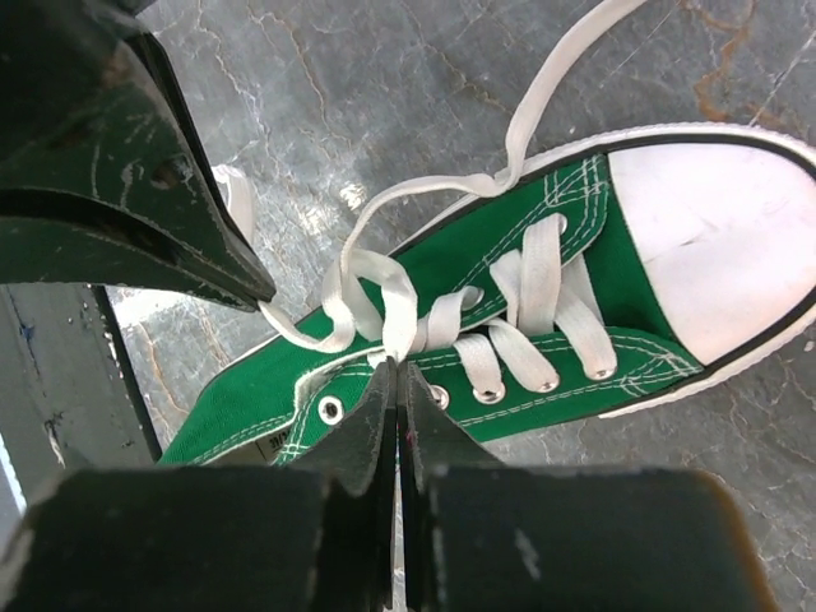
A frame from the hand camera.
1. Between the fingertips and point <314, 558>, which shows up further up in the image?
The fingertips.
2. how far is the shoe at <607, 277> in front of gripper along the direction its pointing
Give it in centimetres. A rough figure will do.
2 cm.
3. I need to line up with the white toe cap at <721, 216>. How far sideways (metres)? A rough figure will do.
Right by 0.09 m.
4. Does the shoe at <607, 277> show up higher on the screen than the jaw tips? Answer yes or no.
Yes.
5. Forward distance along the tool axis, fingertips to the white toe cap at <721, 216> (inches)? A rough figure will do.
1 in.
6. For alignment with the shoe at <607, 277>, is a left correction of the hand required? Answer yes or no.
No.
